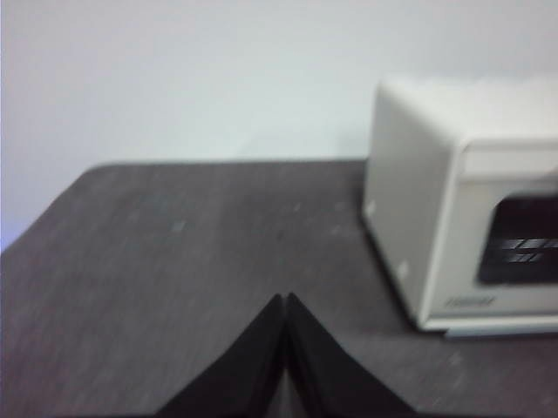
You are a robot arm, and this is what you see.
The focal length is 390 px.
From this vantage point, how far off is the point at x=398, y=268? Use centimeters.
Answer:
38.9 centimeters.
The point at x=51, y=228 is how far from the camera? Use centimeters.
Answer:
55.5 centimeters.
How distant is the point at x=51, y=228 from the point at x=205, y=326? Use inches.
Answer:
12.2 inches.
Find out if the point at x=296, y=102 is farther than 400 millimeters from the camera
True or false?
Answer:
True.
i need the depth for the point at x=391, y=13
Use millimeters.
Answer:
660 millimeters.
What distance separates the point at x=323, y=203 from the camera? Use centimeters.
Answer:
62.0 centimeters.
